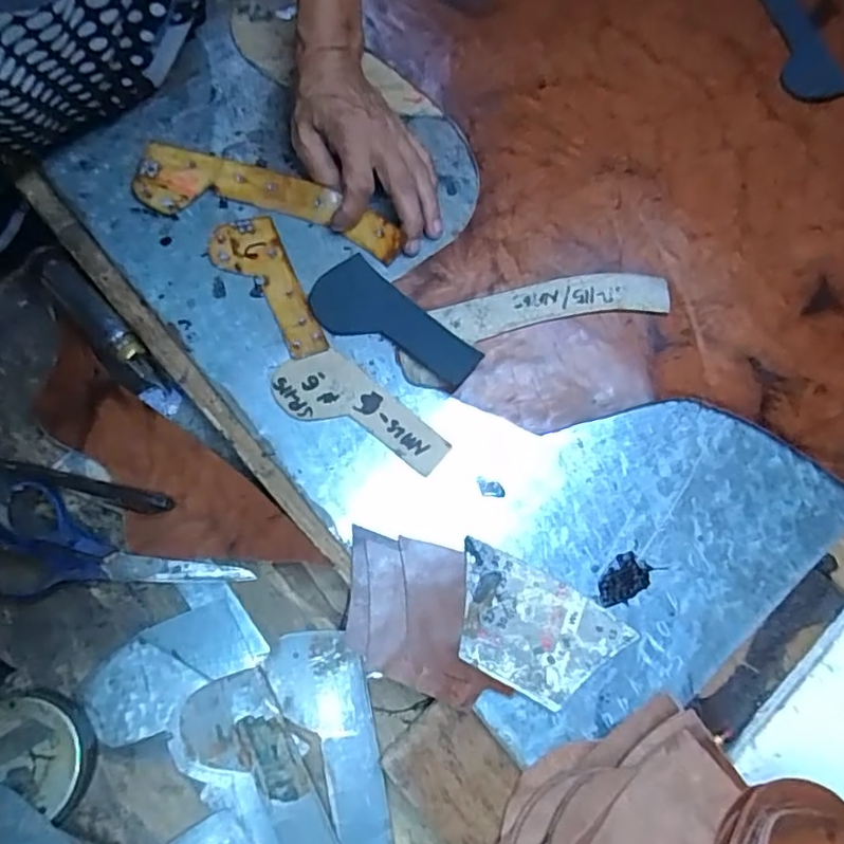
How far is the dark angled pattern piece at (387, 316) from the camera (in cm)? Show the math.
Opposite edges: (321, 275), (460, 386)
Physical size ≈ 12.8 cm
Size in the image = √((460 - 321)² + (386 - 275)²) = 178 px
Focal length ≈ 640 px
Distance = focal length × physical size / size in the image = 640 × 12.8 / 178 = 46.0 cm
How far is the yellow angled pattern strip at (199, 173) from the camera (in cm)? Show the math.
Opposite edges: (135, 171), (402, 236)
Physical size ≈ 20.3 cm
Size in the image = √((402 - 135)² + (236 - 171)²) = 275 px
Distance = focal length × physical size / size in the image = 640 × 20.3 / 275 = 47.2 cm
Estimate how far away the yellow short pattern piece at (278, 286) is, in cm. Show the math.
Opposite edges: (235, 221), (299, 359)
Physical size ≈ 10.9 cm
Size in the image = √((299 - 235)² + (359 - 221)²) = 152 px
Distance = focal length × physical size / size in the image = 640 × 10.9 / 152 = 45.9 cm
